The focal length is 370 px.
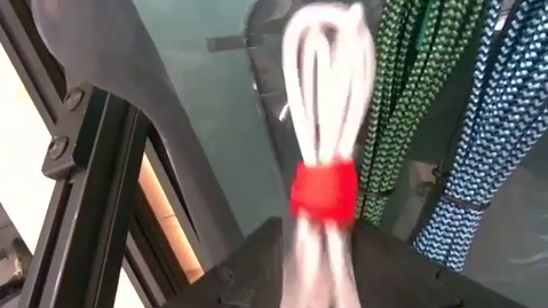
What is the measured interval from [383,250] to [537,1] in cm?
8.9

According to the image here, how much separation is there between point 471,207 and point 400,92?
0.156ft

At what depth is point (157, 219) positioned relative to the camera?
0.687ft

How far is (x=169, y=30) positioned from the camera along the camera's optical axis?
6.31 inches

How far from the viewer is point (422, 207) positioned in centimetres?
15.1

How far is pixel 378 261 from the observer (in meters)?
0.08

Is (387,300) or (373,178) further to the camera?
(373,178)

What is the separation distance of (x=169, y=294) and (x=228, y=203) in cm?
7.8

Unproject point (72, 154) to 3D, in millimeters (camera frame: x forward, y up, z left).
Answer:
(128, 0, 69)

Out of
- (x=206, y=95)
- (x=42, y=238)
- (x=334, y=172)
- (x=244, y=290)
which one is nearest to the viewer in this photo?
(x=244, y=290)

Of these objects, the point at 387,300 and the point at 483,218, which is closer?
the point at 387,300

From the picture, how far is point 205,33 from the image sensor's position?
6.16 inches

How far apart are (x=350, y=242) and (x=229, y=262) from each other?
0.131 feet

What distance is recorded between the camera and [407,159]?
5.85 inches

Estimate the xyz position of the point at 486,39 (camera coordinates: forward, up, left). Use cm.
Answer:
(11.7, 3.6, -6.8)

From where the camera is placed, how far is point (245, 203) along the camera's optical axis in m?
0.18

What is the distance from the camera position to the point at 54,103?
0.19m

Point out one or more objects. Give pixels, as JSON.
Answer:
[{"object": "teal-blue braided cable", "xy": [521, 108]}, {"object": "red tie", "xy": [324, 192]}, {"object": "green braided cable", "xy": [407, 85]}, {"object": "white cable", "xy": [324, 131]}]
